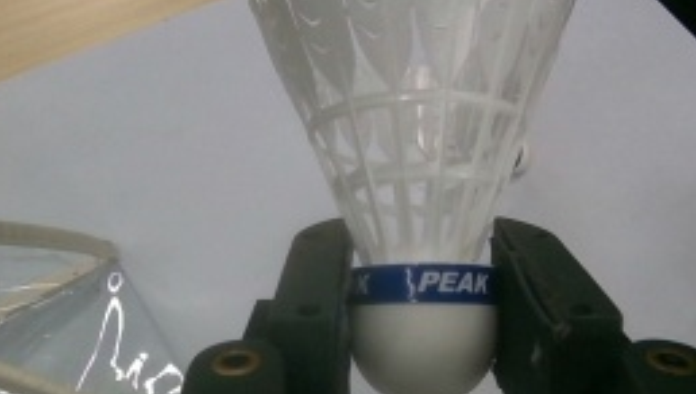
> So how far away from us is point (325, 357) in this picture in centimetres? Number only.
7.5
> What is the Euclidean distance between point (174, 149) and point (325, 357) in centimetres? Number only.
31.8
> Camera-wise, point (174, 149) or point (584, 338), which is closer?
point (584, 338)
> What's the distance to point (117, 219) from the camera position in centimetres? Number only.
34.3
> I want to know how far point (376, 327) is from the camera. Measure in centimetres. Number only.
8.8
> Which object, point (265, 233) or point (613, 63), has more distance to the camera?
point (613, 63)
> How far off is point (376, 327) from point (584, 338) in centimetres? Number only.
3.0
